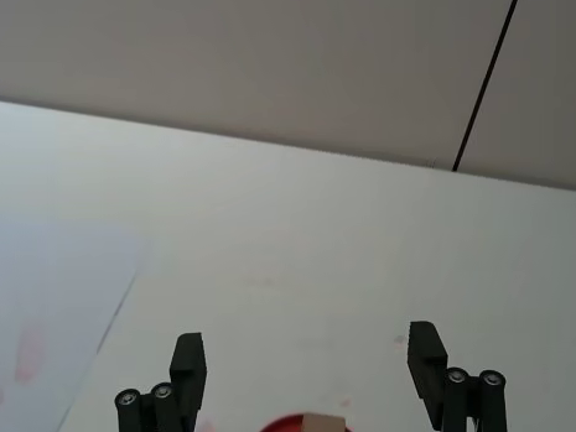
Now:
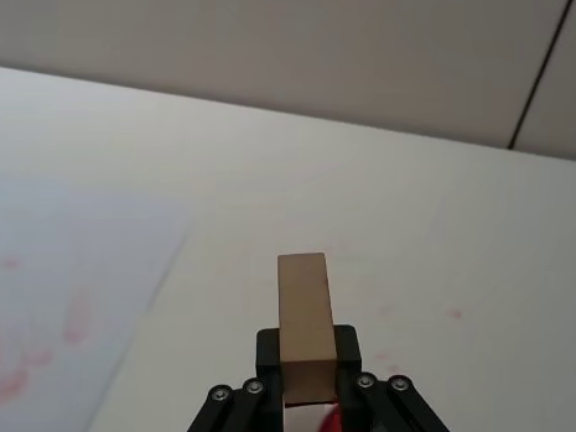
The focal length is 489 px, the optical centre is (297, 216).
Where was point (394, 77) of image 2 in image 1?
[343, 103]
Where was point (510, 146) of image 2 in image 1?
[455, 167]
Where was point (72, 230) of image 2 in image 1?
[25, 267]
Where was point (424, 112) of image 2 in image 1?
[373, 135]
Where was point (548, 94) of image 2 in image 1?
[488, 118]
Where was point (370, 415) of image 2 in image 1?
on the gripper
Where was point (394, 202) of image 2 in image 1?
[342, 227]
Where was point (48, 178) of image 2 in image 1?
[1, 214]
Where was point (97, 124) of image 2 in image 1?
[50, 156]
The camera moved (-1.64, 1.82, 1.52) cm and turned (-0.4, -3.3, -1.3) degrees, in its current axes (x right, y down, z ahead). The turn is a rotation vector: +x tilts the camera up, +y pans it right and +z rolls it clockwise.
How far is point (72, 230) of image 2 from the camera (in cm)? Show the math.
Match in image 1: (25, 267)
Lens distortion: small
With the camera's turn undone = (25, 267) rotated by (0.4, 3.3, 1.3) degrees = (60, 256)
Shift in y = 256 - 230 = 26 px
Pixels from centre = 256 - 216 = 40 px
Depth = (focal length · move down - pixels from centre · move ahead) / shift = (489 · 1.82 - 40 · 1.52) / 26 = (889.98 - 60.8) / 26 = 829.18 / 26 = 31.9 cm
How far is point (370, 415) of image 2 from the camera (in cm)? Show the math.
Match in image 1: it moves with the camera, so can't triangulate
Depth ≈ 14.0 cm
